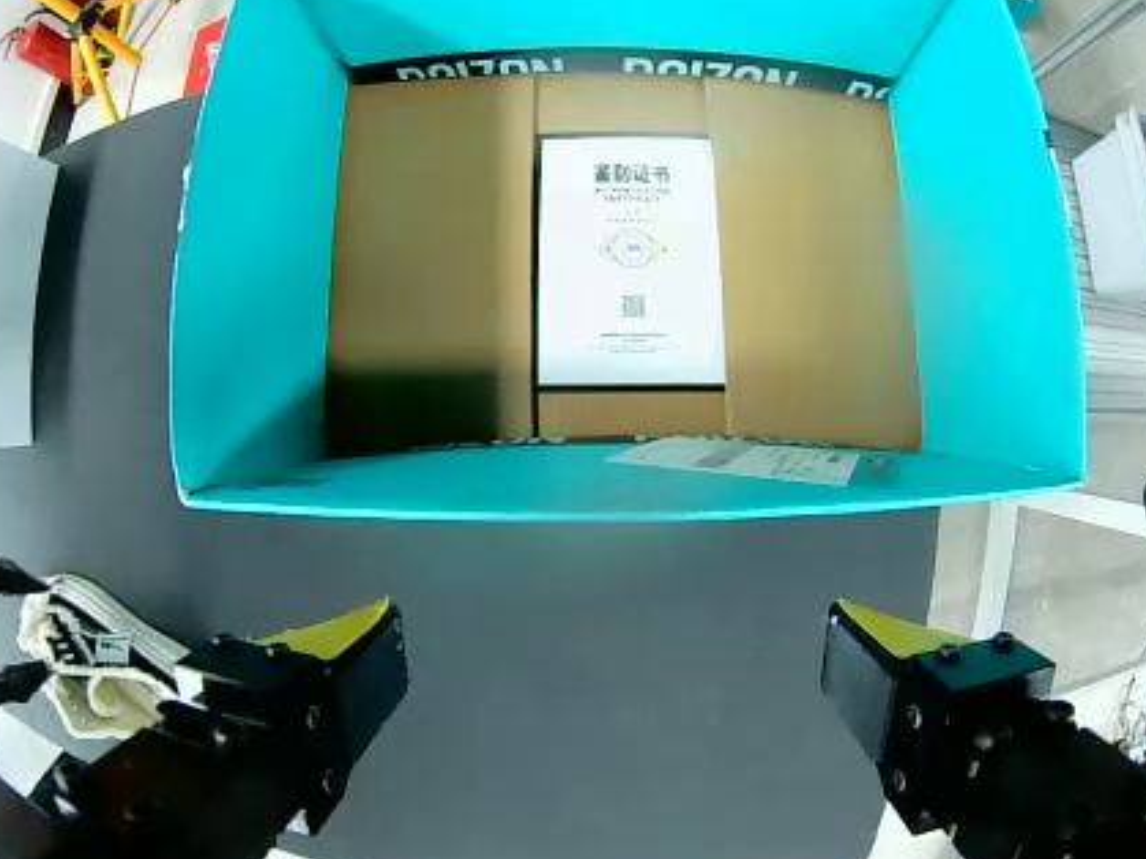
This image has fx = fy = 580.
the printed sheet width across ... 11.4 cm.
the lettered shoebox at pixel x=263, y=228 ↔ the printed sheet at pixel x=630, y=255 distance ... 21.8 cm.
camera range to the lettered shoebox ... 25.5 cm.
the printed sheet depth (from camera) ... 34.7 cm.
